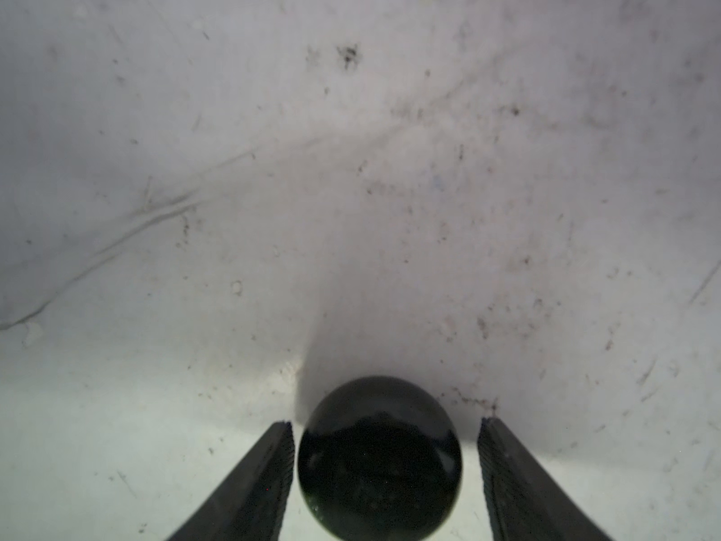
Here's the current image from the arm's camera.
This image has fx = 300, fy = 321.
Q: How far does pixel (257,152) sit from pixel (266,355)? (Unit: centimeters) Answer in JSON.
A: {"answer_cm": 6}
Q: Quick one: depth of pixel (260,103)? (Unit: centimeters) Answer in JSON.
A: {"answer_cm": 9}
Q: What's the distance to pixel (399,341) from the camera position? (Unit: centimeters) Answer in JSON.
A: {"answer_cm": 10}
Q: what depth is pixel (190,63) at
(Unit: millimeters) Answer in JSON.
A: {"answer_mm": 88}
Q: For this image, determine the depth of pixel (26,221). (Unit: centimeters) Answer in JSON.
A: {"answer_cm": 10}
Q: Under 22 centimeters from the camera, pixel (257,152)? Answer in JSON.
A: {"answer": true}
